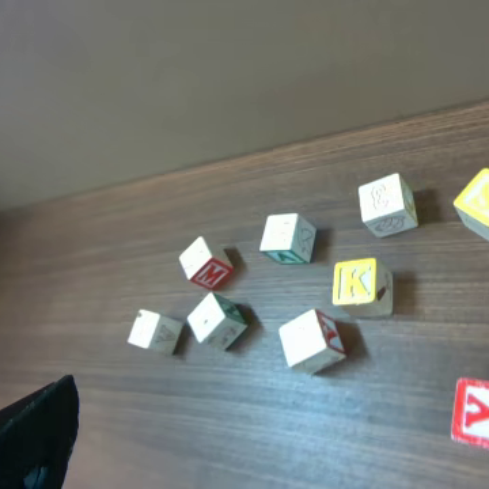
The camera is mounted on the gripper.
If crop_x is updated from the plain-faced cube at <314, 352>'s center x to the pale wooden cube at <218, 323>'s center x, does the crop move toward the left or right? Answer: left
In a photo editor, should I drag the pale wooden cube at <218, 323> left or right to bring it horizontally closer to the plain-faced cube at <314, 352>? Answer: right
